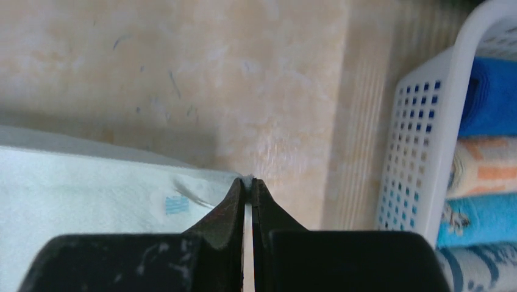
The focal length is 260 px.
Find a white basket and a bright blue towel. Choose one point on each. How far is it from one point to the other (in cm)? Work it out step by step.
White basket: pixel (431, 89), depth ≈ 19.4 cm
Bright blue towel: pixel (489, 118), depth ≈ 19.2 cm
Gap across the image ≈ 4.7 cm
Depth gap = 19.4 - 19.2 = 0.2 cm
Straight-line distance = √(gap across the image² + depth gap²) = √(4.7² + 0.2²) = 4.7 cm
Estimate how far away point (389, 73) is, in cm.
26.2
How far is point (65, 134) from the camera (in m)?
0.223
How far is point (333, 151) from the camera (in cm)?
26.6
